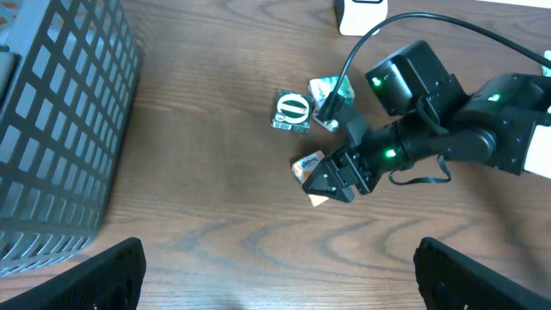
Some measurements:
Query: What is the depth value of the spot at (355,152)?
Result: Depth: 35.4 cm.
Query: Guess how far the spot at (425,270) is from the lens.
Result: 8.9 cm, roughly.
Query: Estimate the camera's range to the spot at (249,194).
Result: Estimated at 44.4 cm.
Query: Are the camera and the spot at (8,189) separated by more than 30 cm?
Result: Nope.
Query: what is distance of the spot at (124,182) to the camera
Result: It's roughly 42.4 cm from the lens.
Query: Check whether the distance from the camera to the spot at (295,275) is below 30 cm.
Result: Nope.
